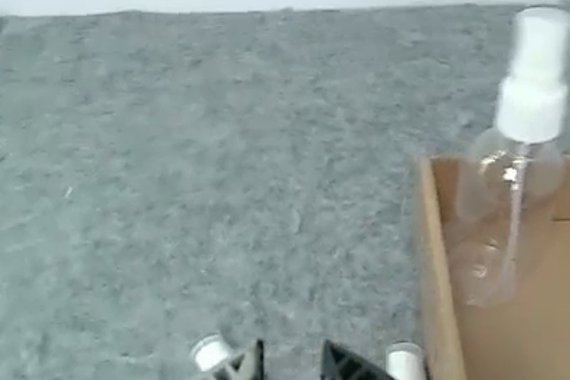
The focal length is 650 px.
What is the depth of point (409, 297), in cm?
34.7
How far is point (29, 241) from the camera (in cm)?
36.1
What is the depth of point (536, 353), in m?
0.33
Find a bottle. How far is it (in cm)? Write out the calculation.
Position in the image: (510, 170)
Opposite edges: (472, 144), (563, 171)
Span in pixels = √((563 − 472)² + (171 − 144)²) = 95 px
Actual span ≈ 4.2 cm
Depth = focal length × actual span ÷ span in pixels = 650 × 4.2 ÷ 95 = 28.7 cm
